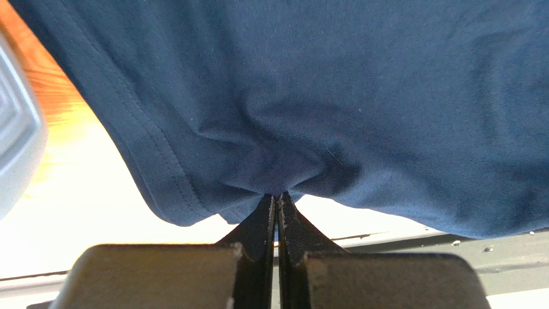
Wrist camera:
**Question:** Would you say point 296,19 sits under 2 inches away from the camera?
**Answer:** No.

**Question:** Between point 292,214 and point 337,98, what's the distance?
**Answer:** About 3.0 inches.

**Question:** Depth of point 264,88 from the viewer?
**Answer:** About 5.6 inches.

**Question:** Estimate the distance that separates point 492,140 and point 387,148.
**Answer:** About 2.6 inches.

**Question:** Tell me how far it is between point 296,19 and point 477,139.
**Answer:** About 5.2 inches.

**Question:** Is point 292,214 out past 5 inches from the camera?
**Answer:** No.

